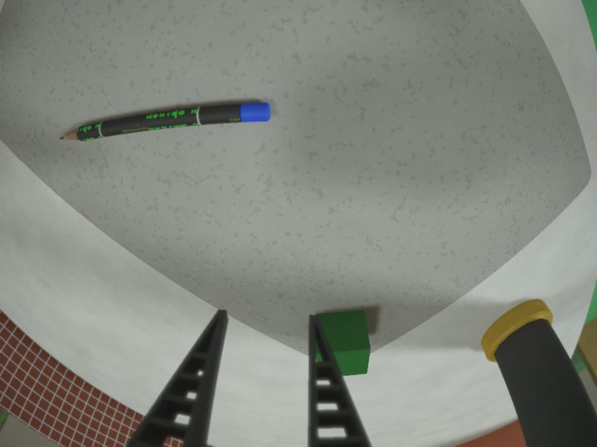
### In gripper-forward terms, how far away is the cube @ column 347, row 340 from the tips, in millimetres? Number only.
57

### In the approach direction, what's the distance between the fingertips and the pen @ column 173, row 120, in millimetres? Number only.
79

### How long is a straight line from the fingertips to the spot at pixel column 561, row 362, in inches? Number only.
10.8

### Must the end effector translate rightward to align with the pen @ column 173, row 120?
No

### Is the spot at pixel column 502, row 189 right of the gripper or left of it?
right

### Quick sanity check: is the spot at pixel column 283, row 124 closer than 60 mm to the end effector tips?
No

